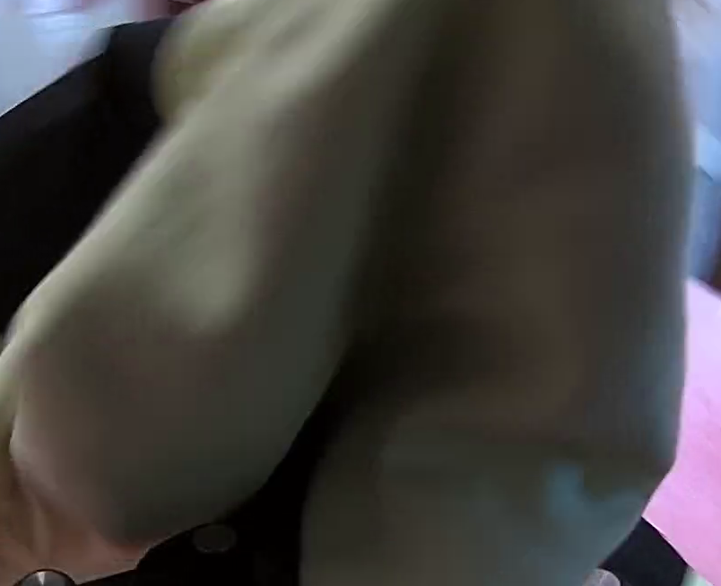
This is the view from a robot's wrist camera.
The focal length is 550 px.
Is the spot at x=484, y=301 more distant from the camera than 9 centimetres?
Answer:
No.
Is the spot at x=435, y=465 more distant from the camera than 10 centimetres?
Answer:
No.
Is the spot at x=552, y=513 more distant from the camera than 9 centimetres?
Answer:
No.
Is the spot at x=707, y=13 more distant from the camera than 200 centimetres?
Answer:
No.
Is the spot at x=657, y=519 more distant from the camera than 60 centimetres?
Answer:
No.
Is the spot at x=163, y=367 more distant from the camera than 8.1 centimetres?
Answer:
No.
